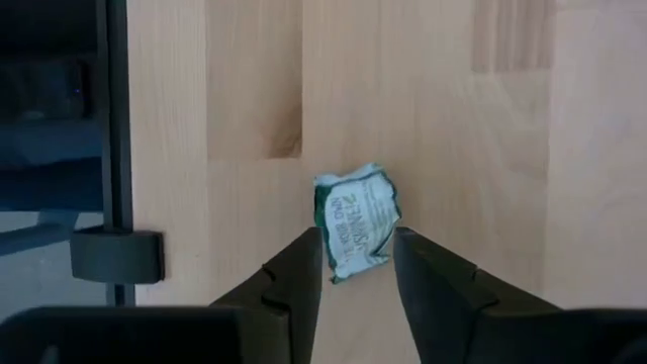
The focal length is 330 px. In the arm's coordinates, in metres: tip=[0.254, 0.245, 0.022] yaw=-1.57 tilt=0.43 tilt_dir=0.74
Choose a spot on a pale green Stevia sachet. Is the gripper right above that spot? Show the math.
Pale green Stevia sachet: at (358, 213)
Where the gripper would land: (368, 227)
Gap right in the image ≈ -0.004 m
Gap up in the image ≈ 0.006 m
Image right, in the arm's axes = (cos(yaw), sin(yaw)) = (cos(-1.57), sin(-1.57)) = (0.001, -1.000)
Image up, in the arm's axes = (-sin(yaw), cos(yaw)) = (1.000, 0.001)
Move = gap right · image right + gap up · image up = -0.004 · (0.001, -1.000) + 0.006 · (1.000, 0.001) = (0.006, 0.004) m
Target = tip + move = (0.254, 0.245) + (0.006, 0.004) = (0.260, 0.249) m
Length of the move = √(0.006² + 0.004²) = 0.007 m
Lined up (within 0.02 m)? 0.007 < 0.02, so yes
